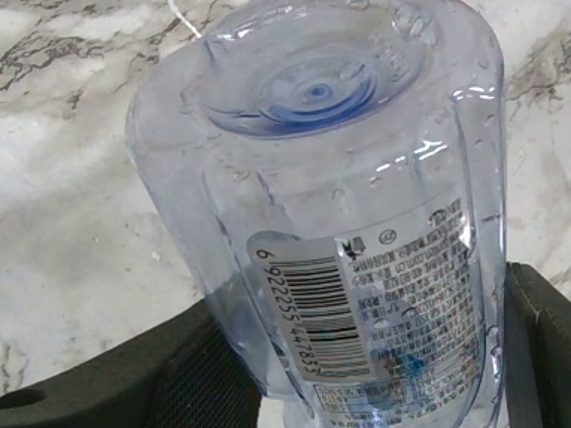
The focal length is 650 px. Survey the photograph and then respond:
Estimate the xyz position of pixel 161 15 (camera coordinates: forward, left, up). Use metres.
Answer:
(0.280, 0.049, 0.082)

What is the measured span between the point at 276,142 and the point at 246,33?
2.9cm

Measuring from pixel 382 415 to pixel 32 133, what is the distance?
19.9 cm

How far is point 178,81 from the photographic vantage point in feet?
0.317

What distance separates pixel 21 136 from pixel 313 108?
19.7cm

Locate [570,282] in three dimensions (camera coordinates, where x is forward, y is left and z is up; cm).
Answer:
(39.9, -18.6, -4.6)

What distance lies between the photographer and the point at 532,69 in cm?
38.7

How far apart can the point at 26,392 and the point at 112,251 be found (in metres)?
0.187

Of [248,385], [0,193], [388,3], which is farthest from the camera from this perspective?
[0,193]

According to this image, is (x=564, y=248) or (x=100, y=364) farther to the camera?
(x=564, y=248)

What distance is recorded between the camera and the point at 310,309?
0.086 meters

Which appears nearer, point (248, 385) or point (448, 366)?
point (448, 366)

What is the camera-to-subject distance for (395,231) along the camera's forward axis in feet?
0.262

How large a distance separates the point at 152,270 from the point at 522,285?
18.5 centimetres

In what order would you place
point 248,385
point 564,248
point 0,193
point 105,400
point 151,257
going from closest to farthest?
point 105,400 < point 248,385 < point 0,193 < point 151,257 < point 564,248

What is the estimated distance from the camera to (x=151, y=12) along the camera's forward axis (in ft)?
0.912

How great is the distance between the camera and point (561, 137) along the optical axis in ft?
1.305

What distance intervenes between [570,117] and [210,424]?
0.373 metres

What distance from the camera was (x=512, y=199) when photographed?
374 mm

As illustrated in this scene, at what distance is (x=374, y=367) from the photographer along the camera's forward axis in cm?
9.2

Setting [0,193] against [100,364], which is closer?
[100,364]

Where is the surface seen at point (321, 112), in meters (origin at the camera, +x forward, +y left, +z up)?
(0.084, -0.005, 0.013)

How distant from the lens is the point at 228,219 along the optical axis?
81 mm
